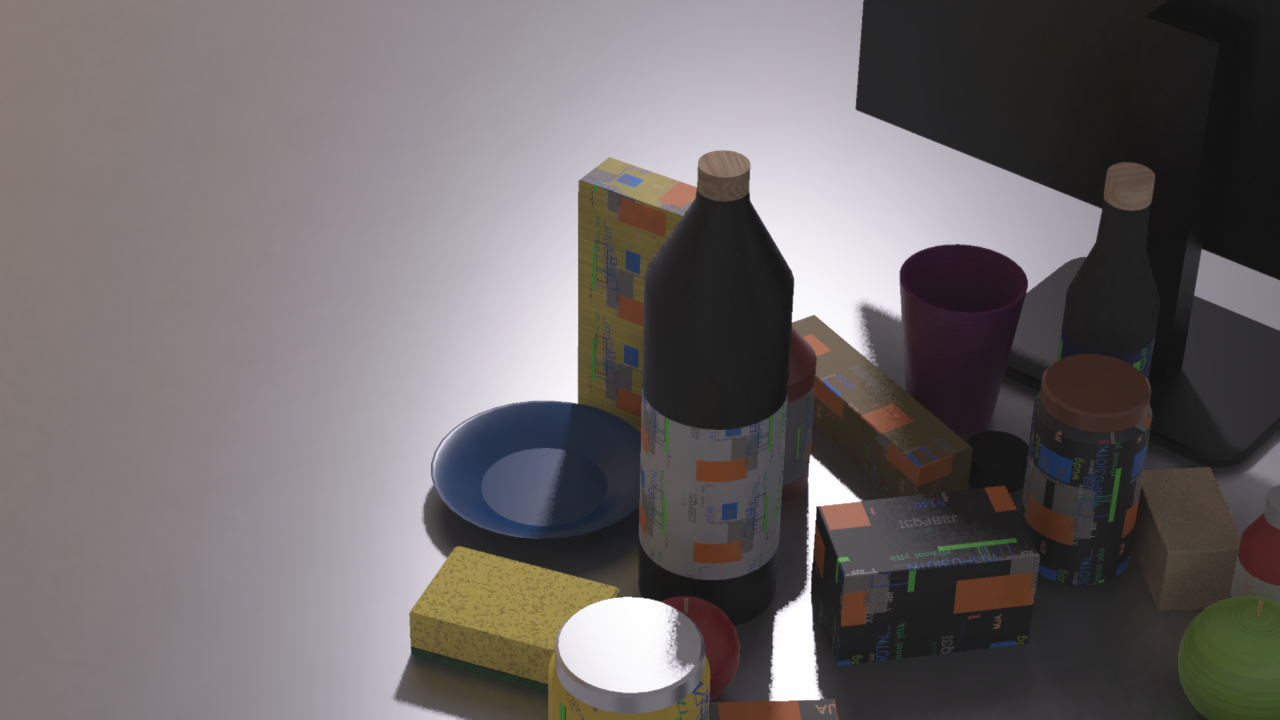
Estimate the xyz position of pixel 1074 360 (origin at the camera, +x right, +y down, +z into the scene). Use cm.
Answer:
(27.2, 0.0, 164.0)

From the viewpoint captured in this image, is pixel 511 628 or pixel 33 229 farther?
pixel 33 229

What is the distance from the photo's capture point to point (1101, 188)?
1.833 metres

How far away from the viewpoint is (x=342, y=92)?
218.0 cm

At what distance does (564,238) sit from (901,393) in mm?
346

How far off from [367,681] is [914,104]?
61.7 cm

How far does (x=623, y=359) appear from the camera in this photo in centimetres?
177.5

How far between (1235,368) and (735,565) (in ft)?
1.498

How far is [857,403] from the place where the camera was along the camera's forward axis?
1.764 m

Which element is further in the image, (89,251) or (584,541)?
(89,251)

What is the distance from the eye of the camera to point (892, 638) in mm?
1603

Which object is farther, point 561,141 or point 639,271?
point 561,141

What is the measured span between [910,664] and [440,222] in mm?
594

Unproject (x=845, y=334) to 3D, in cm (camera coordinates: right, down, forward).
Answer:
(14.9, -1.8, 190.2)

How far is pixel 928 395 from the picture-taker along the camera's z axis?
1788 millimetres

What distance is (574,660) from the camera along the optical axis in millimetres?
1386

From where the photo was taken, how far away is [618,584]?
1669 millimetres
